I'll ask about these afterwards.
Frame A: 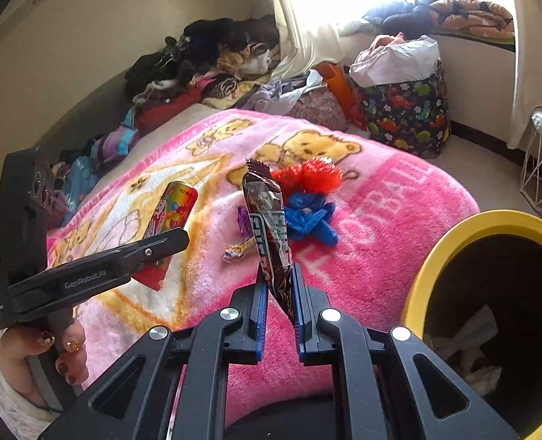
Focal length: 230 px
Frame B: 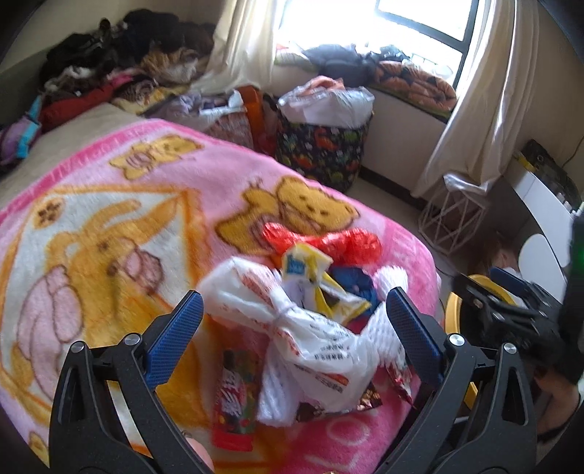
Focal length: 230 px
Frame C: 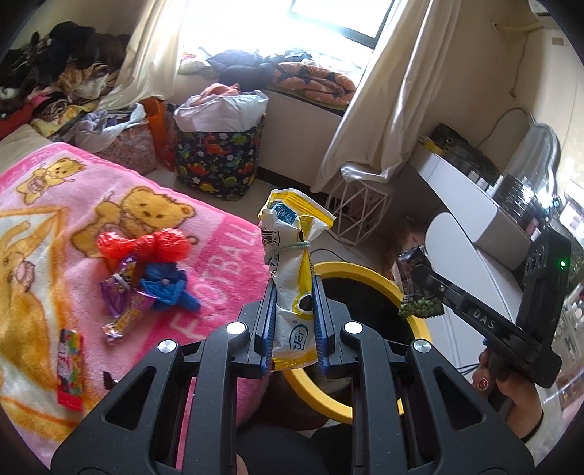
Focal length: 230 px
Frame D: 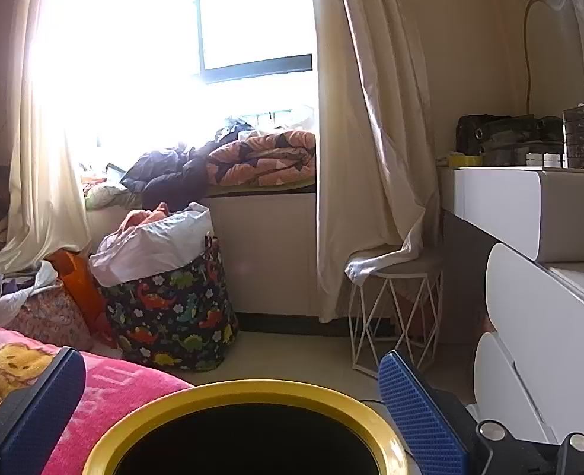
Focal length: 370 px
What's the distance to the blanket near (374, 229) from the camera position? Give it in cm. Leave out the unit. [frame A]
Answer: 24.5
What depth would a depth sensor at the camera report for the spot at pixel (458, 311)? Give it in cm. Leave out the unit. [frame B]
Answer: 24.1
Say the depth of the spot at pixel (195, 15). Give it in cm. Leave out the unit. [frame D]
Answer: 213.1
